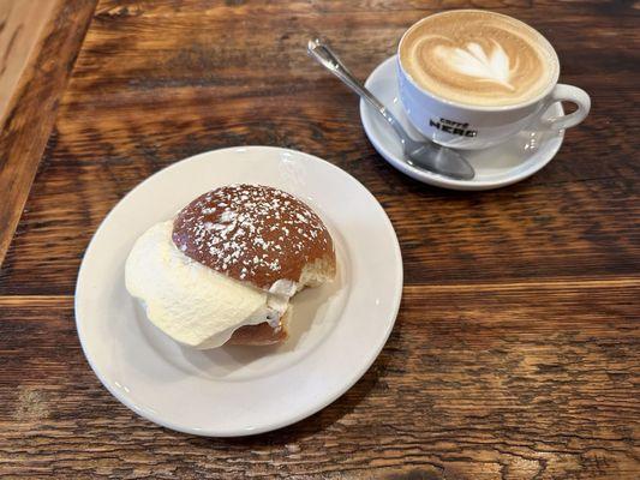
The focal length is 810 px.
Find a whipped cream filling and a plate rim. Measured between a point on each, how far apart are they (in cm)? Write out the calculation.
Whipped cream filling: at (197, 293), depth ≈ 43.4 cm
Plate rim: at (265, 426), depth ≈ 41.9 cm
Difference in the image plane ≈ 7.8 cm
Depth difference = 43.4 − 41.9 = 1.5 cm
Distance = √(difference in the image plane² + depth difference²) = √(7.8² + 1.5²) = 7.9 cm
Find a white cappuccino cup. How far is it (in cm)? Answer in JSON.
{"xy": [482, 79], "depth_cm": 52.5}
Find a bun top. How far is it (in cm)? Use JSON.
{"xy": [252, 234], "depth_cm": 44.6}
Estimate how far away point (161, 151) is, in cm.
57.3
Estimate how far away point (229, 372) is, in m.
0.448
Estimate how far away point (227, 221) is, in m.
0.451
